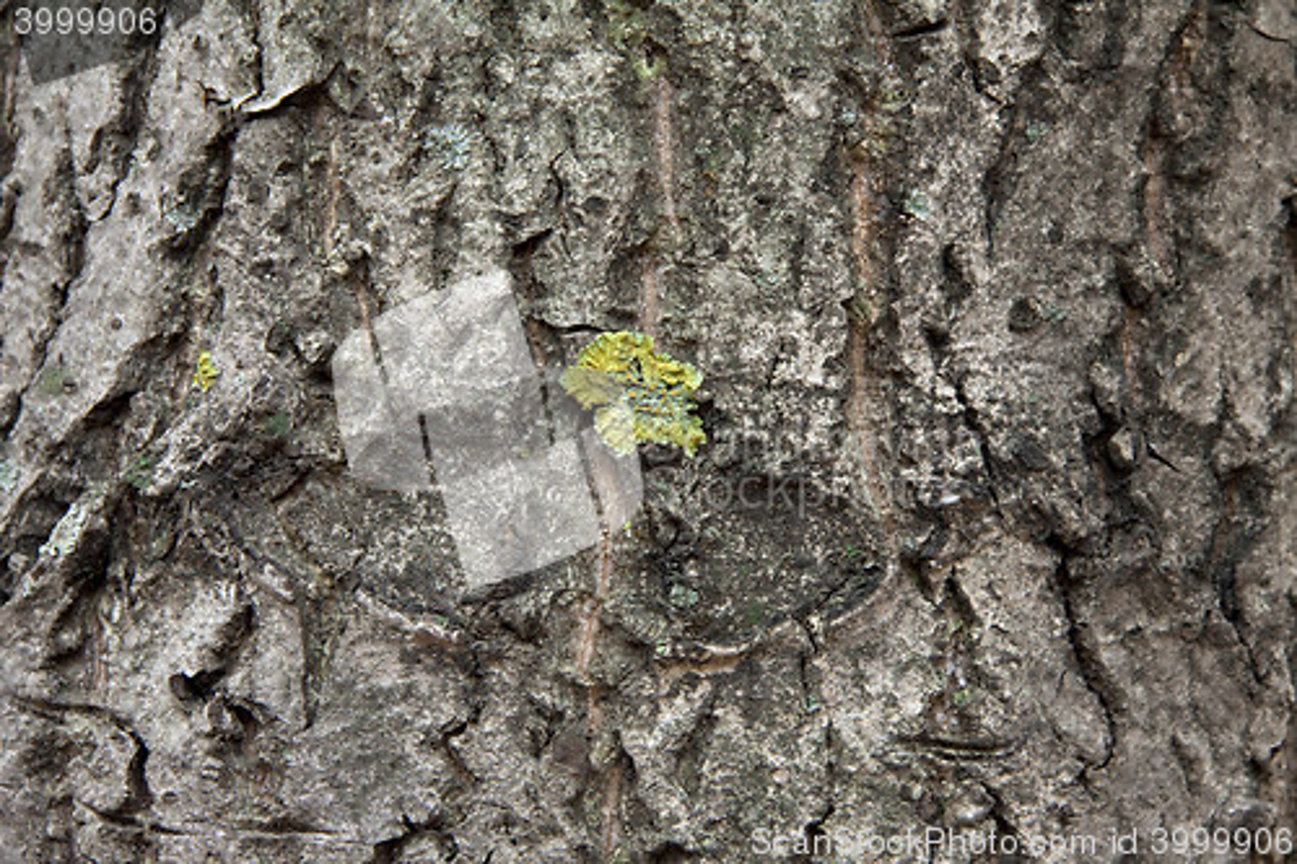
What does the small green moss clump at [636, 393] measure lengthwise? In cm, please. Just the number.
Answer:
3.0
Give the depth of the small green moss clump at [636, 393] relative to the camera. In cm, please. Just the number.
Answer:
32.9
